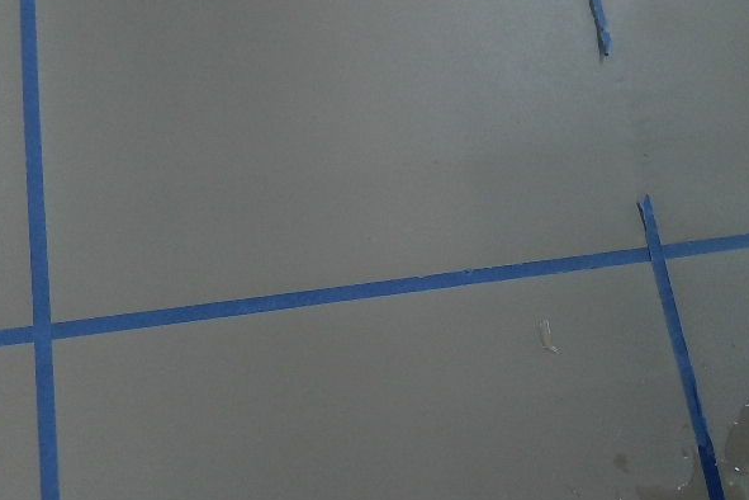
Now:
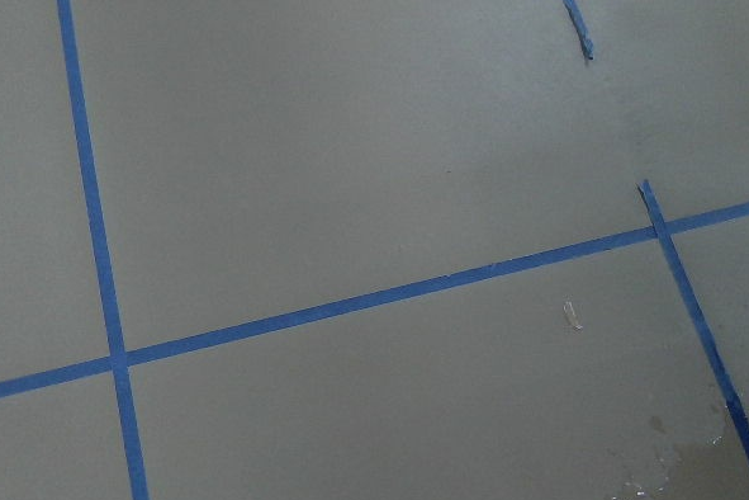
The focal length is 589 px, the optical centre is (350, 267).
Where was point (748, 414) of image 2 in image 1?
[719, 462]
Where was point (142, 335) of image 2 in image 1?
[72, 307]
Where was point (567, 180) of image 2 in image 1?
[562, 187]
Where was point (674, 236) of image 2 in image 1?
[669, 261]
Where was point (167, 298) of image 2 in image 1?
[104, 268]
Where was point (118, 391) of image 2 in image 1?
[38, 365]
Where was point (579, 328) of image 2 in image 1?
[553, 350]
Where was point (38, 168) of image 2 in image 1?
out of view
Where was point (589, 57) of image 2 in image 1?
[605, 53]
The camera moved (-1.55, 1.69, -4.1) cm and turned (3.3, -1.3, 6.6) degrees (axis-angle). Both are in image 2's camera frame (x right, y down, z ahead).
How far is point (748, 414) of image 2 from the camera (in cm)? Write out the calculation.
Match in image 1: (719, 462)
Lens distortion: small
Without the rotation = (719, 462) rotated by (-3.3, 1.3, -6.6) degrees = (768, 457)
Shift in y = 457 - 414 = 43 px
Pixels from centre = 457 - 267 = 190 px
Depth = (focal length * move down - pixels from centre * move ahead) / shift = (589 * 1.69 - 190 * (-4.1)) / 43 = (995.41 - (-779)) / 43 = 1774.41 / 43 = 41.3 cm
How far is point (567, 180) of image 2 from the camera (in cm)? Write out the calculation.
Match in image 1: (562, 187)
Lens distortion: small
Without the rotation = (562, 187) rotated by (-3.3, 1.3, -6.6) degrees = (567, 196)
Shift in y = 196 - 180 = 16 px
Pixels from centre = 196 - 267 = -71 px
Depth = (focal length * move down - pixels from centre * move ahead) / shift = (589 * 1.69 - (-71) * (-4.1)) / 16 = (995.41 - 291.1) / 16 = 704.31 / 16 = 44.0 cm
